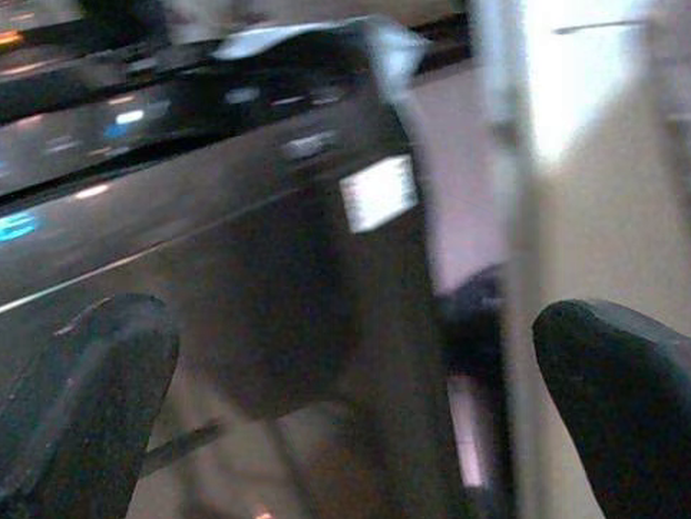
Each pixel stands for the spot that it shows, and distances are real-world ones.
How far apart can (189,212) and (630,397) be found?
12.37 inches

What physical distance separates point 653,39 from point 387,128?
236 millimetres

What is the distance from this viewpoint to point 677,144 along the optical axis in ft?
0.838

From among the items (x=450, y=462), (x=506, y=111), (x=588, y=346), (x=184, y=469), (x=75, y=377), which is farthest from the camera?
(x=450, y=462)

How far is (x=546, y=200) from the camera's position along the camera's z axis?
481 mm

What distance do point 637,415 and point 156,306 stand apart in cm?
7.2

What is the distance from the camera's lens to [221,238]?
37.4 centimetres

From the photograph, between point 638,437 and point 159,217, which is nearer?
point 638,437

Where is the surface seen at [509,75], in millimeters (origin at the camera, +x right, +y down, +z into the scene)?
(126, -142, 456)

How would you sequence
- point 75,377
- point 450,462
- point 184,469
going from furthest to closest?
point 450,462 > point 184,469 > point 75,377

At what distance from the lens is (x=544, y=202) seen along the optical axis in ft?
1.589

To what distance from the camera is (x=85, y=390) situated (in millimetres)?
66

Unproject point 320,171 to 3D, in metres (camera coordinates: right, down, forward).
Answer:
(-0.019, -0.064, 0.421)

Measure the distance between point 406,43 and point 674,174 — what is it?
0.249m

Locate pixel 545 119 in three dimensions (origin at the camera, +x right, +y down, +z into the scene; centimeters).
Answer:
(15.2, -10.7, 45.3)

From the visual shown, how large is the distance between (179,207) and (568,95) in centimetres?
29.1

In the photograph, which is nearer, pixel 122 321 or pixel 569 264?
pixel 122 321

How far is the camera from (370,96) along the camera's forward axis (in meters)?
0.452

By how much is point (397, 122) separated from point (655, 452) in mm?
417

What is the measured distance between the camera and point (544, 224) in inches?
19.46

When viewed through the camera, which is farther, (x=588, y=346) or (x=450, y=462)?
(x=450, y=462)

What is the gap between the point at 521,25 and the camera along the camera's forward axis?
1.410ft

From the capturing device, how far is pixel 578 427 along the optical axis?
9.3 centimetres
